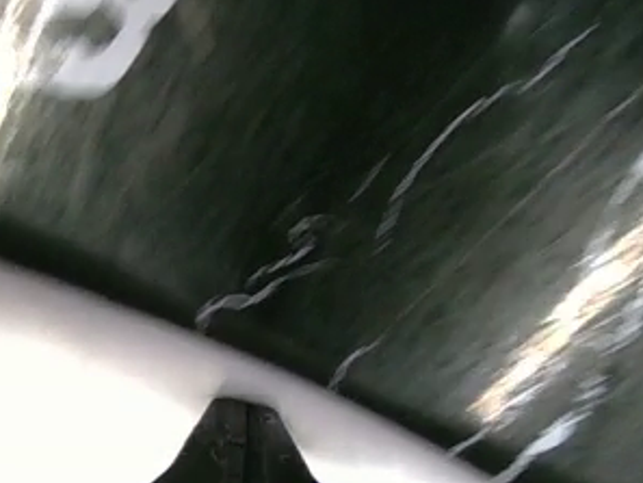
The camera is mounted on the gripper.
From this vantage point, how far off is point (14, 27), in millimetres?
115 millimetres
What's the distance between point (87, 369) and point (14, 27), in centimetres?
6.0 centimetres
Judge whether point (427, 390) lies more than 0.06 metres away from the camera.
yes
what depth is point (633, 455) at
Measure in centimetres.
15.3 centimetres
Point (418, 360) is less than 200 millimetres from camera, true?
yes
